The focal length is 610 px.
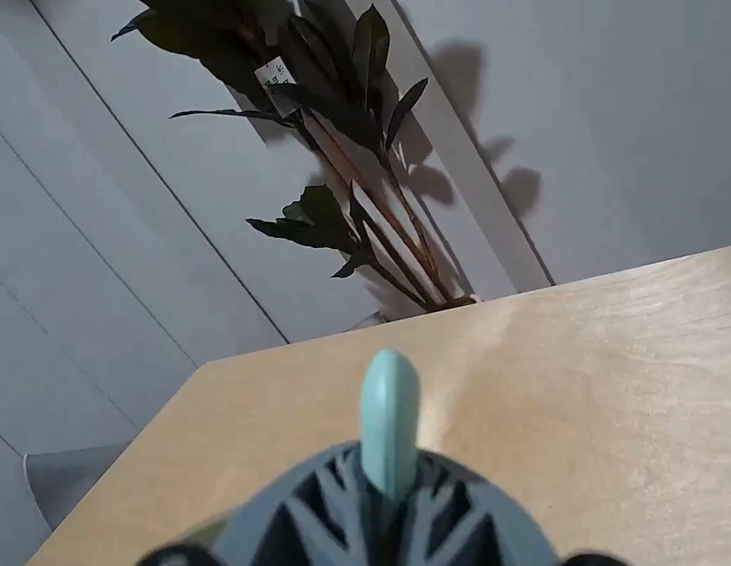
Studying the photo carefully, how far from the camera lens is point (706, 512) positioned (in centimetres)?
22.6

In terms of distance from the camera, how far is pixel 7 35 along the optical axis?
204.2 centimetres

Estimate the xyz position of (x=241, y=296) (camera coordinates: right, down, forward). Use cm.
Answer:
(-53.1, 5.9, 256.2)

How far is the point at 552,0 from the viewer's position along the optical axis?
4.365 ft

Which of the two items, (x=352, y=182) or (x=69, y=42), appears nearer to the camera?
(x=352, y=182)

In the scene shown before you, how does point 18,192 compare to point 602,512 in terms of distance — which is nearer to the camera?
point 602,512

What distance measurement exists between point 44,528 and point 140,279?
40.85 inches

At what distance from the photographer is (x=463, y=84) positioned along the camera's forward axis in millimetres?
1568

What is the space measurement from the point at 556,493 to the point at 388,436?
216mm

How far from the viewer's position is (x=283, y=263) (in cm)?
234.2

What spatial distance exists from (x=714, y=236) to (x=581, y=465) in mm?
1445

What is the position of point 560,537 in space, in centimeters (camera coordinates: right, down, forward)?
(8.7, 11.5, 25.9)

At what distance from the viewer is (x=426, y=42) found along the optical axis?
5.078ft

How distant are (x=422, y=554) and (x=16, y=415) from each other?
8.084ft

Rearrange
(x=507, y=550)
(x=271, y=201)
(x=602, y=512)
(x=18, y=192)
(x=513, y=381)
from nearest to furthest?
(x=507, y=550) < (x=602, y=512) < (x=513, y=381) < (x=271, y=201) < (x=18, y=192)

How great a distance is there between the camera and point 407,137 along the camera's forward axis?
1.52m

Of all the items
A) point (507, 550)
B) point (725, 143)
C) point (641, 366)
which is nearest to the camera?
point (507, 550)

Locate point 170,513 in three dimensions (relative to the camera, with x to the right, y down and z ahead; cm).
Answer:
(-16.5, 19.5, 49.6)

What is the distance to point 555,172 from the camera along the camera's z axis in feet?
5.24

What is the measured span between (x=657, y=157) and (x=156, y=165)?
1.82 meters

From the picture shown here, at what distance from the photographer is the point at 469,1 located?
1.43m

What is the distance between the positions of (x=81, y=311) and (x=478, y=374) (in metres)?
2.34

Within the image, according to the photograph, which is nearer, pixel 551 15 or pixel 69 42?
pixel 551 15
